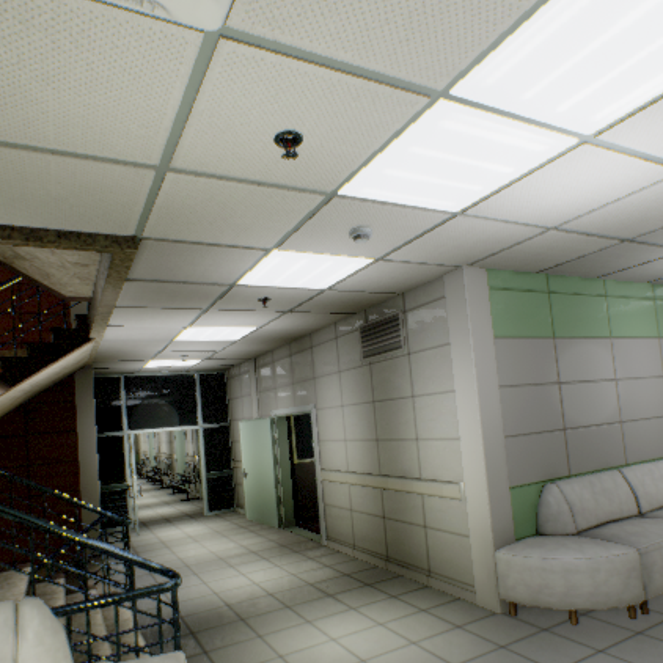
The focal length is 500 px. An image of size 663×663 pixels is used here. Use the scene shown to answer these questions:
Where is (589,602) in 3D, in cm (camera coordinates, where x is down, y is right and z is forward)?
(228, 217, 399)

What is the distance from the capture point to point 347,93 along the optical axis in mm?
2256

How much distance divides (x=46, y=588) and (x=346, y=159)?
4.81m

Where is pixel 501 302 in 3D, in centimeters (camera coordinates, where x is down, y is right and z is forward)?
(-27, 173, 519)

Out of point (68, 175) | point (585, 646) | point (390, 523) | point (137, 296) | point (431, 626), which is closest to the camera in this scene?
point (68, 175)

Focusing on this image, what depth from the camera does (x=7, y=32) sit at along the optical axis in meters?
1.78

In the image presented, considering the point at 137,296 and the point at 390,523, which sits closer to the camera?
the point at 137,296

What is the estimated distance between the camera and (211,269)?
14.4 feet

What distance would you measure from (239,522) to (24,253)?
22.7ft

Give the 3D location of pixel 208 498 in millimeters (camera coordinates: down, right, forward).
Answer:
(3828, -2802, 11042)

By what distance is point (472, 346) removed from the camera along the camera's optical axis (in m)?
4.85

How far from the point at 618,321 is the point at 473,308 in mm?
2344

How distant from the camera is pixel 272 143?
8.46 feet

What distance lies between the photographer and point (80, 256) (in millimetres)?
4431

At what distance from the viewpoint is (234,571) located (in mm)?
6458

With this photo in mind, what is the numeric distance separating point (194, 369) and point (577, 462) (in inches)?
325

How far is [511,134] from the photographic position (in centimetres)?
269

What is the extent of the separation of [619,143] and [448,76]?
1292 millimetres

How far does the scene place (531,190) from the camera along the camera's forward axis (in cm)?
340

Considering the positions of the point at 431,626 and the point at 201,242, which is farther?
the point at 431,626

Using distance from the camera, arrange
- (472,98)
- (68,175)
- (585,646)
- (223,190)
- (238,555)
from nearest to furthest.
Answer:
(472,98) → (68,175) → (223,190) → (585,646) → (238,555)

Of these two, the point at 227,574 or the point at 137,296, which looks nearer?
the point at 137,296

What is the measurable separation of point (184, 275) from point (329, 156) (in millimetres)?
2206
